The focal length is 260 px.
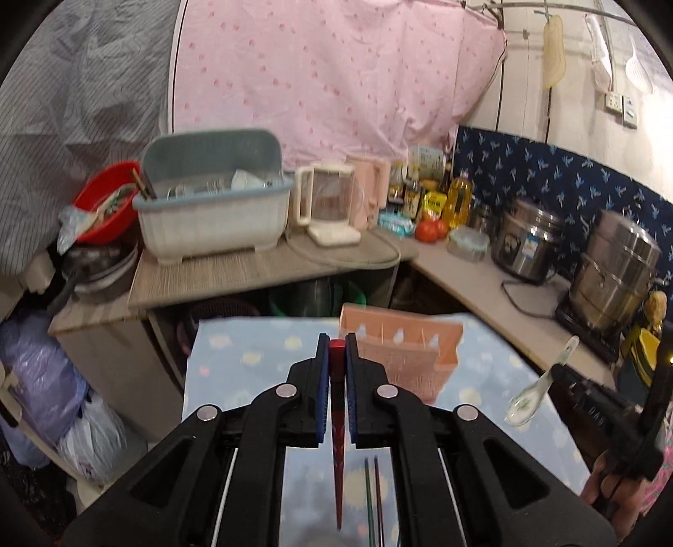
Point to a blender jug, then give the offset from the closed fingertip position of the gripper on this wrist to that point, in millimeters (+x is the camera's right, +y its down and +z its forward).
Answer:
[328,206], offset (-24, -231, 619)

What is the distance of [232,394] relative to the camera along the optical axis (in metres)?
0.366

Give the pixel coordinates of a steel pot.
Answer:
(614,278)

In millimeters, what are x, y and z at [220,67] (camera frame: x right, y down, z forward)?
(-351, -622, 536)

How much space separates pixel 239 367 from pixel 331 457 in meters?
0.222

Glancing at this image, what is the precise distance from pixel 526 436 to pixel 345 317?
1.354 feet

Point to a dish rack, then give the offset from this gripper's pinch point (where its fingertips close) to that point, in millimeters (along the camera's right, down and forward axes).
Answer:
(210, 211), offset (-286, -176, 396)

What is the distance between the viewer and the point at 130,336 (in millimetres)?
503

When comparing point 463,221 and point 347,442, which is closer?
point 347,442

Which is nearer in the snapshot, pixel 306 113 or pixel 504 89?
pixel 306 113

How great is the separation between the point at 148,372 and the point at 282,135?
866mm

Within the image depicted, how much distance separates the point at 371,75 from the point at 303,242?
0.713 metres

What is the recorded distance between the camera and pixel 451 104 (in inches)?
37.78

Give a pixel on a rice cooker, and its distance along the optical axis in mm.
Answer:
[526, 244], 693 mm

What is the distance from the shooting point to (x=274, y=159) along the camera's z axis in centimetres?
67.6

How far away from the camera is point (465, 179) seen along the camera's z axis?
0.899m

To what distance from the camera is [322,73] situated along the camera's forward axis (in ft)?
2.278

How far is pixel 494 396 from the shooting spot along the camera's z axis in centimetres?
39.3

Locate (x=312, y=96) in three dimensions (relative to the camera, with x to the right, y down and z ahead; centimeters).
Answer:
(-8.4, -60.0, 73.3)

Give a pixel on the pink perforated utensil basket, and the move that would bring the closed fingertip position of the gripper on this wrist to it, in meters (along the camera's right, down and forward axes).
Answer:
(404,358), offset (0.092, 0.081, 0.200)

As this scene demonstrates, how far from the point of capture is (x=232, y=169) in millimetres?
701

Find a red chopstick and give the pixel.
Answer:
[337,442]

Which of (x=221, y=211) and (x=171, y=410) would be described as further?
(x=171, y=410)
